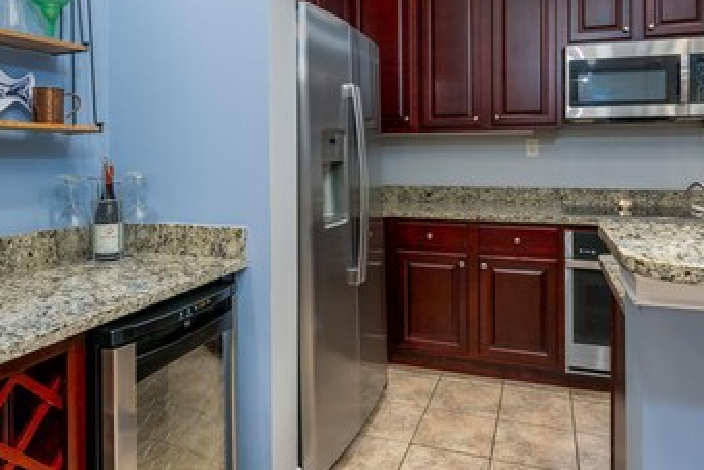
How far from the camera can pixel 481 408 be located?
2751 millimetres

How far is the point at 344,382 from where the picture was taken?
7.40 feet

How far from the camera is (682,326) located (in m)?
0.97

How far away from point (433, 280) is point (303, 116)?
1549mm

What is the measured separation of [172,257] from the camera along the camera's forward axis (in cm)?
180

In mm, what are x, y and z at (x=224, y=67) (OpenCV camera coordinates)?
(-425, -568, 1687)

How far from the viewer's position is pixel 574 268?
2775 millimetres

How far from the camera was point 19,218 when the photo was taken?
5.44ft

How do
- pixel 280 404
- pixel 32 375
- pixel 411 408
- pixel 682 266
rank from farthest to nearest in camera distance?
pixel 411 408, pixel 280 404, pixel 32 375, pixel 682 266

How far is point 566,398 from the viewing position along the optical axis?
2868mm

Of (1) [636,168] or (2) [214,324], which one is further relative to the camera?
(1) [636,168]

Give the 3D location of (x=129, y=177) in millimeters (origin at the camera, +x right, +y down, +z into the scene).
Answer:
(-784, -218, 1854)

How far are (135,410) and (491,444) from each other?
1.65 metres

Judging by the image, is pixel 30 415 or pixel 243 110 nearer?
pixel 30 415

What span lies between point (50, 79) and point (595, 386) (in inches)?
114

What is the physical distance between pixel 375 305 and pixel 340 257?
564 mm

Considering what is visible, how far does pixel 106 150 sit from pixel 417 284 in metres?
1.85

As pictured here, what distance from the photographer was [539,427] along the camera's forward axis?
8.43ft

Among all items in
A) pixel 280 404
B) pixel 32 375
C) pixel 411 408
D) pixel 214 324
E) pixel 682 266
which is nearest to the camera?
pixel 682 266

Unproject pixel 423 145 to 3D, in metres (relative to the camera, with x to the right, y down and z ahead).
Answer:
(0.50, -0.64, 3.56)

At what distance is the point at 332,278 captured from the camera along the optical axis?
2.08 meters

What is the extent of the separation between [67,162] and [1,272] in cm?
41

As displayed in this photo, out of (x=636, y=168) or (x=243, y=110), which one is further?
(x=636, y=168)
